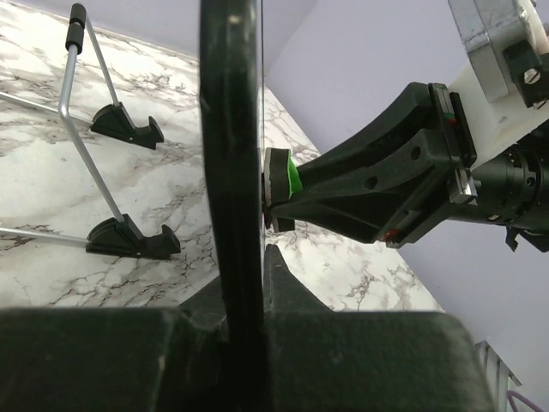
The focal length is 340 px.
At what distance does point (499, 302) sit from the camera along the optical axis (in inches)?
23.72

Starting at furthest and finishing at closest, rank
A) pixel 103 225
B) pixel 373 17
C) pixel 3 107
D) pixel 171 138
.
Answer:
pixel 373 17
pixel 171 138
pixel 3 107
pixel 103 225

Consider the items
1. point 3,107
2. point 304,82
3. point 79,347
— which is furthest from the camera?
point 304,82

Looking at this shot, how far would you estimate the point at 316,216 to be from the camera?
0.799 feet

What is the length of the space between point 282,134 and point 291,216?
1.471 feet

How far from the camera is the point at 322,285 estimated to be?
433 millimetres

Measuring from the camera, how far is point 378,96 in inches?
26.75

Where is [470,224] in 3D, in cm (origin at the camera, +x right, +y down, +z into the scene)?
(35.6, 2.6, 61.2)

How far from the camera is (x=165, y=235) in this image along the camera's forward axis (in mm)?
298

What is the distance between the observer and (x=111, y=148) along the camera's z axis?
1.144 feet

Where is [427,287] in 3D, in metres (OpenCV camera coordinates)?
(0.302, 0.156, 0.670)

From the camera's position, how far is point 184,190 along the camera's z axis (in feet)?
1.247

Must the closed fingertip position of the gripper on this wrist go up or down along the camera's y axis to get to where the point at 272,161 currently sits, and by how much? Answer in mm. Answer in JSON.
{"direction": "up", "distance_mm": 51}

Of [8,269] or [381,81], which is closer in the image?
[8,269]

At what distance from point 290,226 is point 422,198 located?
0.329ft

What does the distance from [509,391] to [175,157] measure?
0.644 metres

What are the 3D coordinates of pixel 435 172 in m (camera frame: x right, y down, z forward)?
(0.082, -0.019, 0.173)

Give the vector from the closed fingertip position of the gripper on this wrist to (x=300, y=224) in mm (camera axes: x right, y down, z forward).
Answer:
(41, 2, 344)

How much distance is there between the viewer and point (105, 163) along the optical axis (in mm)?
332

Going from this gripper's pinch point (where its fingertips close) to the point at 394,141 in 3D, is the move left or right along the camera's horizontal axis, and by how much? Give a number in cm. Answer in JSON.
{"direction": "right", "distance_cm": 7.9}

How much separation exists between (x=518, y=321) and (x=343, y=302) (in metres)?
0.383

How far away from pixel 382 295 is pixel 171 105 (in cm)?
42.0

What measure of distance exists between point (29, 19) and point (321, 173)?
0.420m

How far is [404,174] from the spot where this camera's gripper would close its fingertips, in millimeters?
90

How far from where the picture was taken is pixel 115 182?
12.76 inches

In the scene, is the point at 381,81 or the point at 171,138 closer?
the point at 171,138
